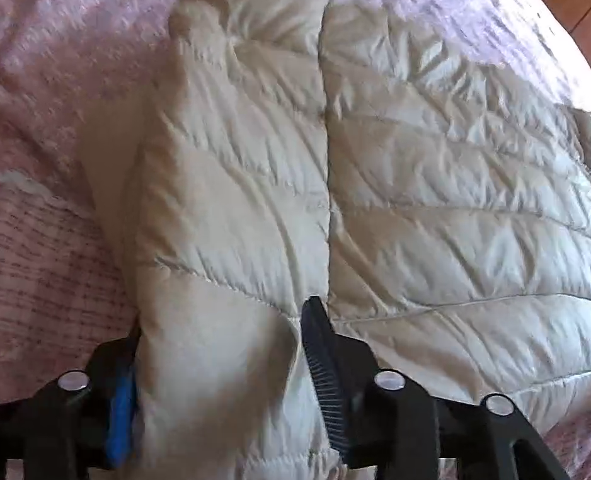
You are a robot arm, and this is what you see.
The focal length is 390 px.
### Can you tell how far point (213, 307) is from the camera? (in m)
approx. 0.105 meters

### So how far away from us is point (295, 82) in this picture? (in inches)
approx. 6.5 inches

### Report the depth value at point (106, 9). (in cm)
approx. 23.1 centimeters

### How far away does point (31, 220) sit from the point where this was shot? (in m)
approx. 0.150 meters

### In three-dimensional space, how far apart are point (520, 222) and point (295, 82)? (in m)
approx. 0.139 meters

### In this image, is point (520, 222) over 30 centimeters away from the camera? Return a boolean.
false

